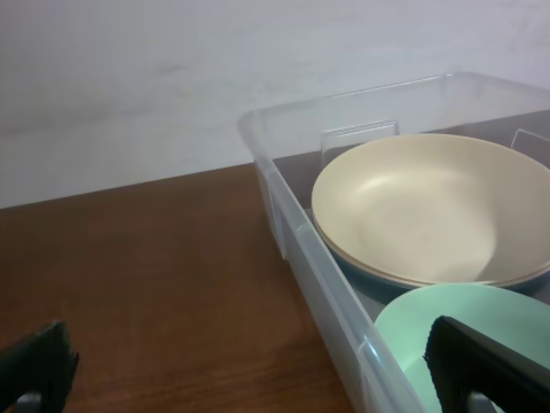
Question: The point at [272, 358] — depth?
Answer: 29.6 centimetres

Question: Camera distance of the point at [105, 88]?
Answer: 53.8 centimetres

Question: what depth is the point at [59, 53] at
Answer: 50.4 centimetres

Question: What distance is the point at [307, 228] from the camera at?
Answer: 20.5 centimetres

Question: When you look at this picture and think about how far things are from the camera, which would you say is nearer, the point at [380, 344] or the point at [453, 146]?
Answer: the point at [380, 344]

